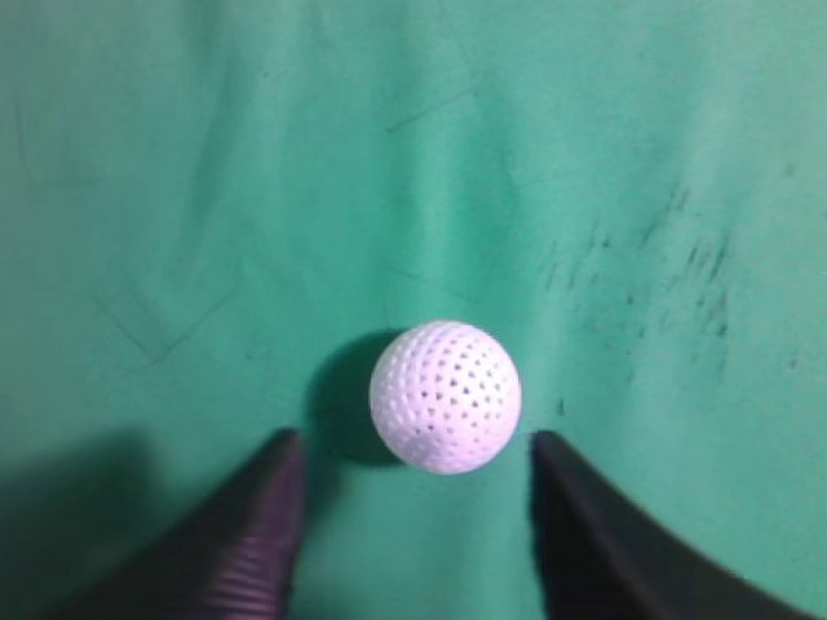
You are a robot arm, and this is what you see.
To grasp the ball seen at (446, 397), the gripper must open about 4.0 cm.
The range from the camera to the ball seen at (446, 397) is 15.5 cm.
